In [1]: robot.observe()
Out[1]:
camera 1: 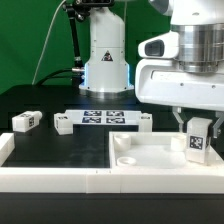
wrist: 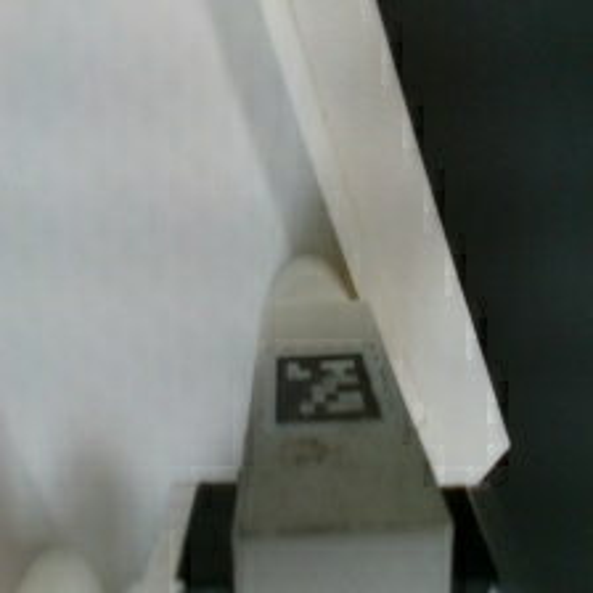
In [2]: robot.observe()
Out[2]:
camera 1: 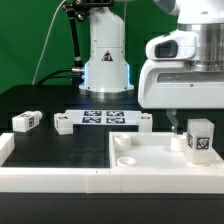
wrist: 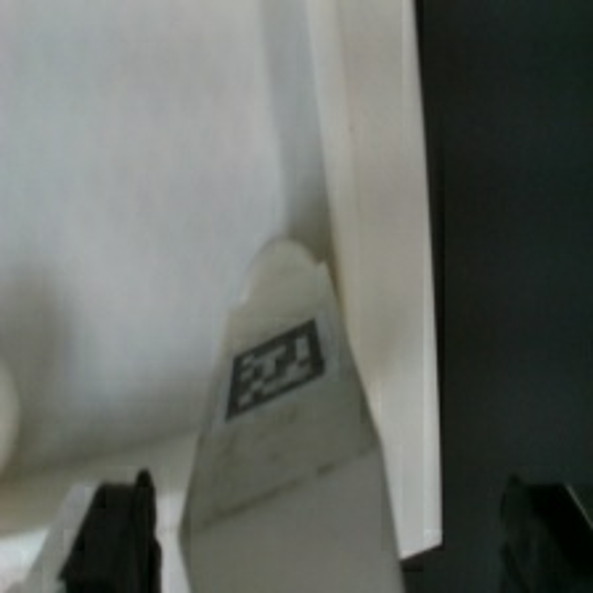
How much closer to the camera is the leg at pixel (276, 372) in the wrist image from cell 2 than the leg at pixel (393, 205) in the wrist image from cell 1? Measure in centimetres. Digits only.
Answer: 3
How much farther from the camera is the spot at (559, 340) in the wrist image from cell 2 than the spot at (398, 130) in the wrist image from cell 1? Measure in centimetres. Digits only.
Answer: 4
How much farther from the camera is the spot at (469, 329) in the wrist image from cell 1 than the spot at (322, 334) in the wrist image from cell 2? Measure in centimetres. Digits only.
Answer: 3
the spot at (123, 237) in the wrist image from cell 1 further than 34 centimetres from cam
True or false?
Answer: false
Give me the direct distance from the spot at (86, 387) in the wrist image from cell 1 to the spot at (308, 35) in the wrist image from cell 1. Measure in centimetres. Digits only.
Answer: 11
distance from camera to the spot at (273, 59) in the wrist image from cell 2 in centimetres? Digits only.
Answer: 14
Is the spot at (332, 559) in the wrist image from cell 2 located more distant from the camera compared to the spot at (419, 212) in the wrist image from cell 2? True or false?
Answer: false
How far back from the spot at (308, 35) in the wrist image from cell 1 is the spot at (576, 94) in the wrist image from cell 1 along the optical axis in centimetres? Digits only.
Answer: 3
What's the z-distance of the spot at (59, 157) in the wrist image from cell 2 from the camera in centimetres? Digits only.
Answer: 14
